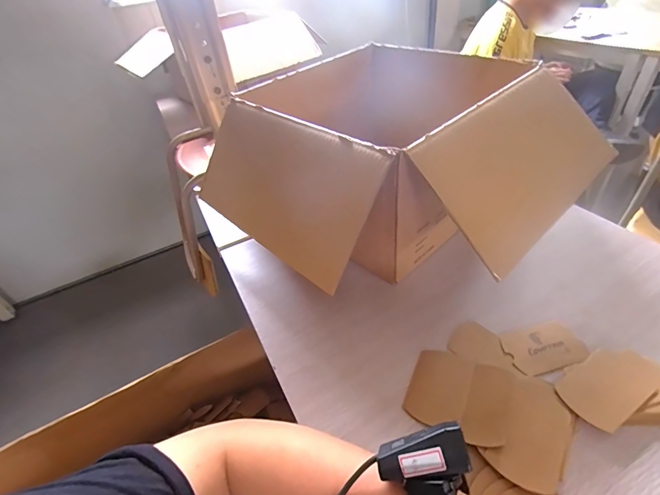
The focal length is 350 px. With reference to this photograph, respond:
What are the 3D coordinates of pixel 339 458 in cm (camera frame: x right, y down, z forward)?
(0.8, 18.6, 31.1)

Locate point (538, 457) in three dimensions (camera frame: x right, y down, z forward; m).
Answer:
(0.196, 0.198, 0.331)

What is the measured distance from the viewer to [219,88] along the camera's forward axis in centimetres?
74.3

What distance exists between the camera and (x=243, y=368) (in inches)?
33.84

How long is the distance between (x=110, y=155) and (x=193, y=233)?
22.04 inches

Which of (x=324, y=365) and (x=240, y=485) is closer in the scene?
(x=240, y=485)

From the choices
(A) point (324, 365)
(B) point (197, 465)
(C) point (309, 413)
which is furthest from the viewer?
(A) point (324, 365)

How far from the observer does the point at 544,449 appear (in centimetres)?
33.6

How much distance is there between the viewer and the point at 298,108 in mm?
740

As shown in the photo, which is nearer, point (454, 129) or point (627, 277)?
point (454, 129)

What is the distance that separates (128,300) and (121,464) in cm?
168.8

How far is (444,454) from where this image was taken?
0.265 m

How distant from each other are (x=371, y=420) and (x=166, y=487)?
0.693ft

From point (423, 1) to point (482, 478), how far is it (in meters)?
2.131

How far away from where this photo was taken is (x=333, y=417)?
402mm

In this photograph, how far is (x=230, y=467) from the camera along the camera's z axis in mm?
312

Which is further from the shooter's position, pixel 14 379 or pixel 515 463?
pixel 14 379

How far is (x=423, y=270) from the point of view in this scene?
558 mm

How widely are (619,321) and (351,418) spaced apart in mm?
363

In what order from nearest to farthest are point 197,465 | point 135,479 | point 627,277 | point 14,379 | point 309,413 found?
1. point 135,479
2. point 197,465
3. point 309,413
4. point 627,277
5. point 14,379

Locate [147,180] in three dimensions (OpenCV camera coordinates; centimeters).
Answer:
(-72.2, -26.5, 138.8)

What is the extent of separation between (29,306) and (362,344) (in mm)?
1912

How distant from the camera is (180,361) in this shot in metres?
0.793
